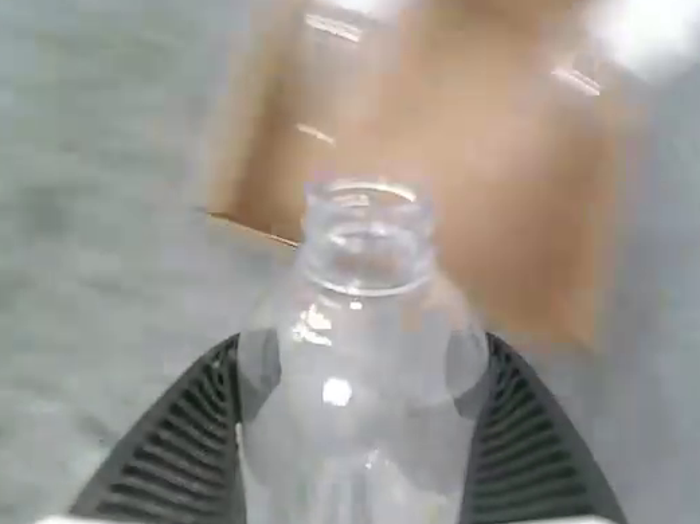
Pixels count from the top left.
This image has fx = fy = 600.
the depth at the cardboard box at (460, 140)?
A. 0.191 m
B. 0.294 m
B. 0.294 m
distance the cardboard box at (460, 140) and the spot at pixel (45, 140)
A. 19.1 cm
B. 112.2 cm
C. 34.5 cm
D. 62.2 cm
A. 19.1 cm
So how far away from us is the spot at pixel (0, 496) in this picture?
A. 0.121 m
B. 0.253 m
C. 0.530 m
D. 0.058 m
B. 0.253 m
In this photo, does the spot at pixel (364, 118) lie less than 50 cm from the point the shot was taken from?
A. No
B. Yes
B. Yes
